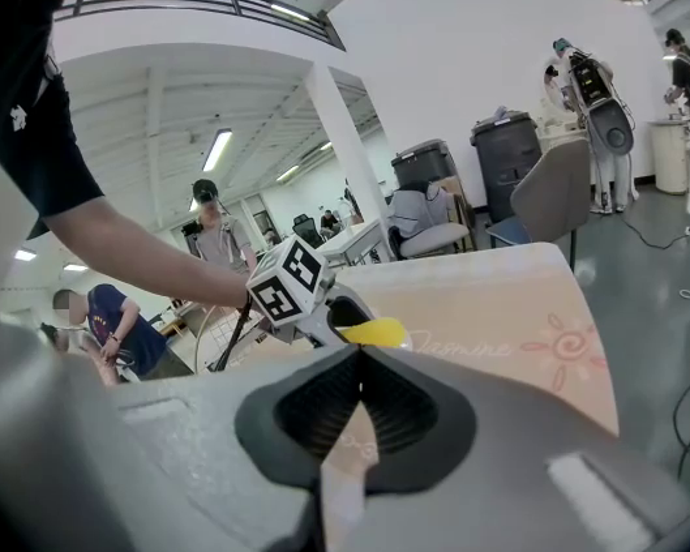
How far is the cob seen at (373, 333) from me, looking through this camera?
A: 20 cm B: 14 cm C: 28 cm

C

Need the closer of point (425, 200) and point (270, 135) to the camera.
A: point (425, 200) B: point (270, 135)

A

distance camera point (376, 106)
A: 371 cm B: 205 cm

B

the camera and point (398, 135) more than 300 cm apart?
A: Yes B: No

B

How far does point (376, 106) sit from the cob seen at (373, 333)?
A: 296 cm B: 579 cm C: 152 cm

A

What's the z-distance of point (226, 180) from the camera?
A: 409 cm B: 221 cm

A

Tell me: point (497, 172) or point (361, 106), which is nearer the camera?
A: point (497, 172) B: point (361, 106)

A

